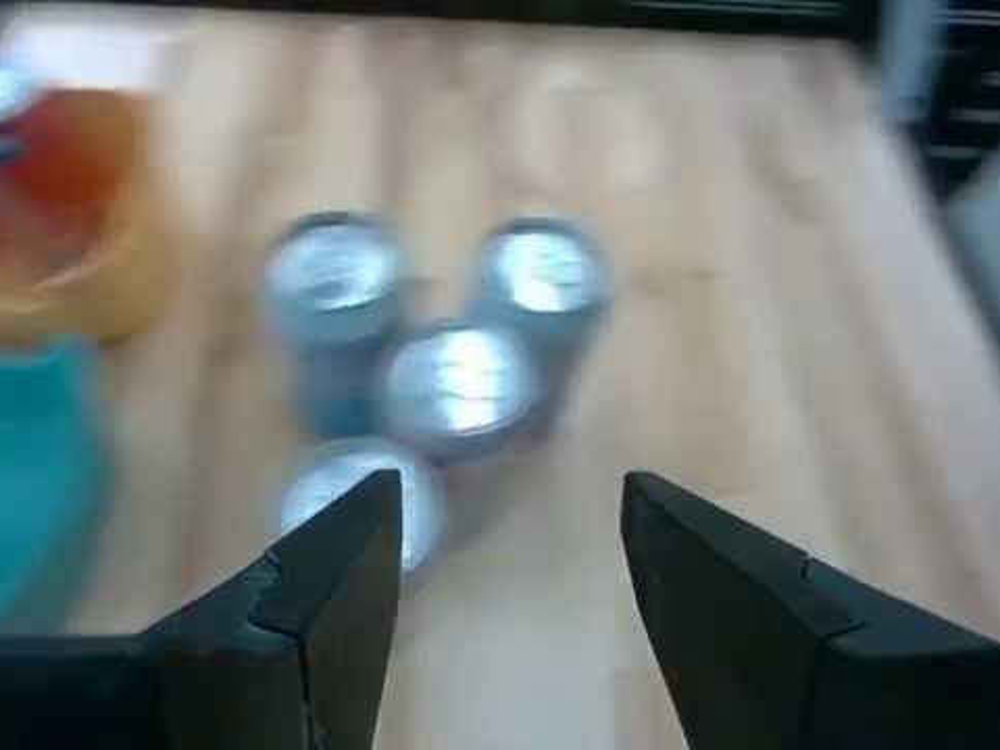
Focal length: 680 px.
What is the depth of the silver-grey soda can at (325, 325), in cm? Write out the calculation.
Actual span ≈ 5.6 cm
Edge pixels: (269, 325), (403, 325)
Span in pixels = 403 - 269 = 134 px
Depth = focal length * actual span / span in pixels = 680 * 5.6 / 134 = 28.4 cm
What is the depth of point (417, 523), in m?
0.24
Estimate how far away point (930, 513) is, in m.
0.37
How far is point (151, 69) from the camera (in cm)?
52.5
